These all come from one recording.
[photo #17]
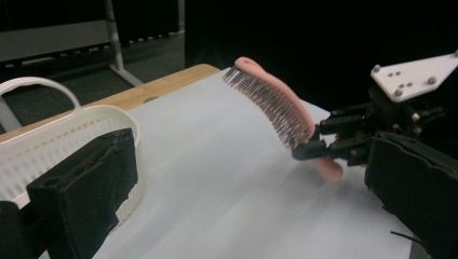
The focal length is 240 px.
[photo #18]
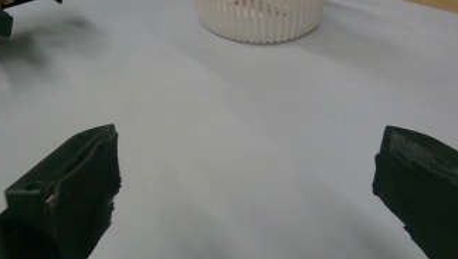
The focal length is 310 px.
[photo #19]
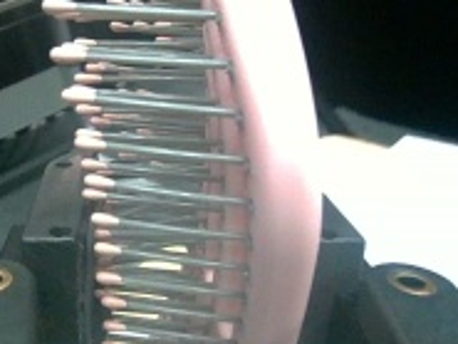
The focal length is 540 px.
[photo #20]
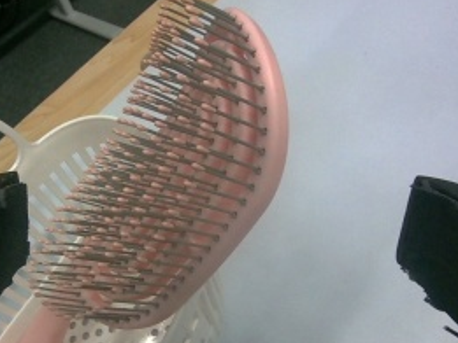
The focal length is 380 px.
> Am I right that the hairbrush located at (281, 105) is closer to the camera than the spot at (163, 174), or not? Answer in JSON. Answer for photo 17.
{"value": true}
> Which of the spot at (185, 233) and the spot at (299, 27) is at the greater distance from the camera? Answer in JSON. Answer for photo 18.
{"value": "spot at (299, 27)"}
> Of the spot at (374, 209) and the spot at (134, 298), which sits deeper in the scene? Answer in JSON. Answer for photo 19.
{"value": "spot at (374, 209)"}
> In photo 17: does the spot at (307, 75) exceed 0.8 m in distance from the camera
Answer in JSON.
{"value": true}
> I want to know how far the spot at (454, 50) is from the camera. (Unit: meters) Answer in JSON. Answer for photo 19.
{"value_m": 0.967}
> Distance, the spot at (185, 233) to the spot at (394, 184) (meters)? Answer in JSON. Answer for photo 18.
{"value_m": 0.121}
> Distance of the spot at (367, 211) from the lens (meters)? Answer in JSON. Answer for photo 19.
{"value_m": 0.533}
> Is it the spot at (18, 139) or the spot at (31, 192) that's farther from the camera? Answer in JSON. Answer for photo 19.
{"value": "spot at (18, 139)"}
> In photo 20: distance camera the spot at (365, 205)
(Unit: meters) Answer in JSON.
{"value_m": 0.250}
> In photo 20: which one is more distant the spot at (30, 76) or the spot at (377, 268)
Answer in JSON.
{"value": "spot at (30, 76)"}
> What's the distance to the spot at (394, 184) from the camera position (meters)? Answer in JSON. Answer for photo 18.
{"value_m": 0.086}
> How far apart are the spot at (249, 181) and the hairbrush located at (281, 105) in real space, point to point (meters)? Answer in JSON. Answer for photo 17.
{"value_m": 0.164}
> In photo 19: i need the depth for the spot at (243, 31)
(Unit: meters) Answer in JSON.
{"value_m": 0.065}
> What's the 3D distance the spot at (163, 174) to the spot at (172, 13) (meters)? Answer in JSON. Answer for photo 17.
{"value_m": 2.532}
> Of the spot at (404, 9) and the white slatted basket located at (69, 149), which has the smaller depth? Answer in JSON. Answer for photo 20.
{"value": "white slatted basket located at (69, 149)"}
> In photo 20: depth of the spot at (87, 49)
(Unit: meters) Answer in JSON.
{"value_m": 1.495}
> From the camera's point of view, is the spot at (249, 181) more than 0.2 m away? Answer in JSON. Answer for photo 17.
{"value": true}
